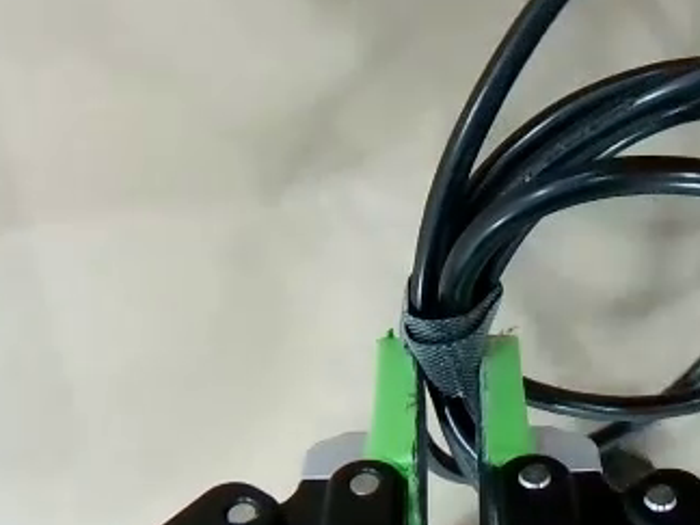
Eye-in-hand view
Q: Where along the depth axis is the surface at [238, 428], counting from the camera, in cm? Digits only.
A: 25.8
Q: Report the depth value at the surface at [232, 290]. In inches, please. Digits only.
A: 9.0
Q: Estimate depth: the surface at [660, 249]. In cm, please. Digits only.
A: 20.2
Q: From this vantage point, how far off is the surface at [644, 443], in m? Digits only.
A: 0.239
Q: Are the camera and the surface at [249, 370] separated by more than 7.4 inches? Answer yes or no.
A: yes
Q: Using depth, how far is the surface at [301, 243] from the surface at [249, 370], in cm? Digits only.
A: 5.1
